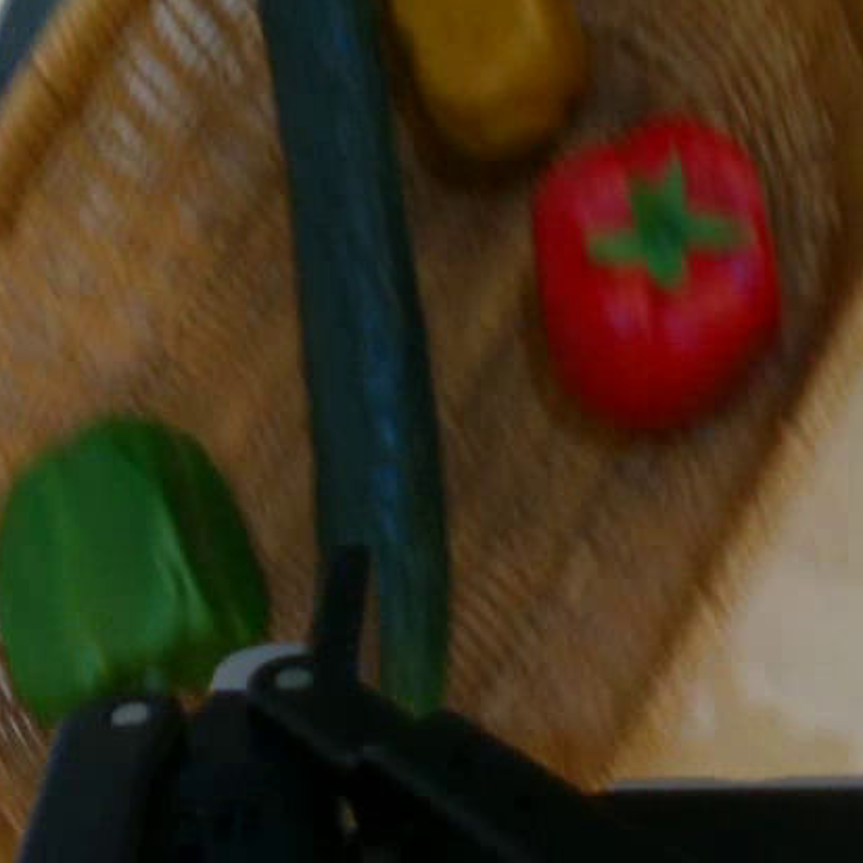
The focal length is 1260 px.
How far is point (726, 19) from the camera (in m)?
0.402
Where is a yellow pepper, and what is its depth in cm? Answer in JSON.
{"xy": [485, 26], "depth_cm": 38.6}
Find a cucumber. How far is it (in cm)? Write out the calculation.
Pixel: (364, 341)
Endpoints: (300, 290), (414, 276)
Apparent size = sqrt((414 - 300)^2 + (290 - 276)^2) = 115 px
Real size ≈ 3.4 cm
Depth = focal length * real size / apparent size = 1260 * 3.4 / 115 = 37.3 cm
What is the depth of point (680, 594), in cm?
37.0
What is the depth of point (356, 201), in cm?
37.3
